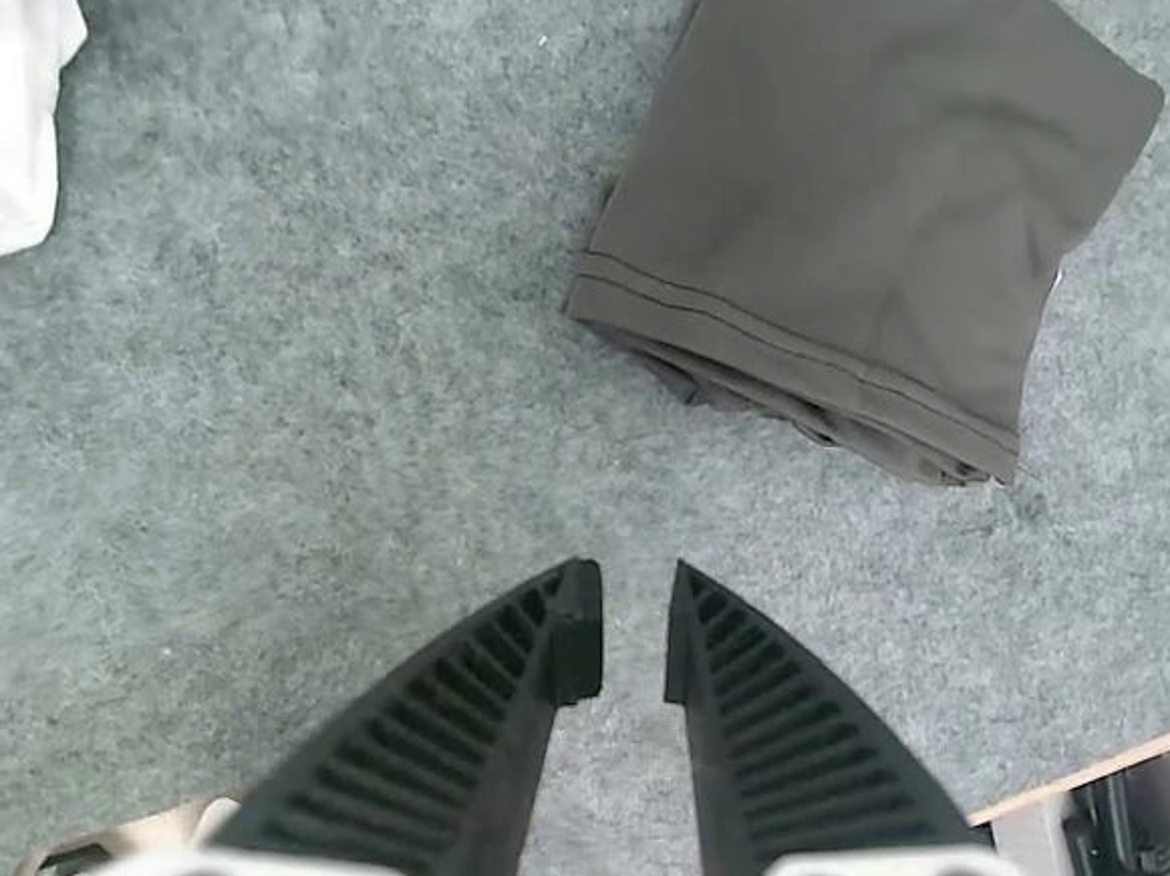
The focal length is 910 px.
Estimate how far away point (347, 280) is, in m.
0.256
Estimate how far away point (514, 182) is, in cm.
26.7
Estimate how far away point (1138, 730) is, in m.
0.332
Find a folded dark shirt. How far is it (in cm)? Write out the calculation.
Pixel: (887, 180)
Opposite edges: (652, 101), (1059, 267)
Apparent size = √((1059 − 652)² + (267 − 101)²) = 440 px
True size ≈ 14.3 cm
Depth = focal length × true size ÷ apparent size = 910 × 14.3 ÷ 440 = 29.6 cm
